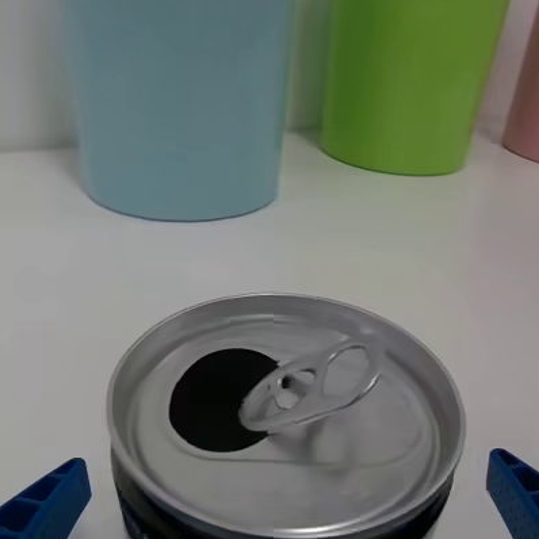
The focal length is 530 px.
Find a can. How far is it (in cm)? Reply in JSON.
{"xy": [278, 504], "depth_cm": 6.7}
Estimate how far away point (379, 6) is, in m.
0.434
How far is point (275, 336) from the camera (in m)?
0.095
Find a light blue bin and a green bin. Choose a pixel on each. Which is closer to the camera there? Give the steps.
Light blue bin: pixel (179, 33), depth ≈ 30.6 cm
Green bin: pixel (420, 6), depth ≈ 42.3 cm
Compare the depths: 30.6 < 42.3
Answer: light blue bin
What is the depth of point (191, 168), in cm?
35.5
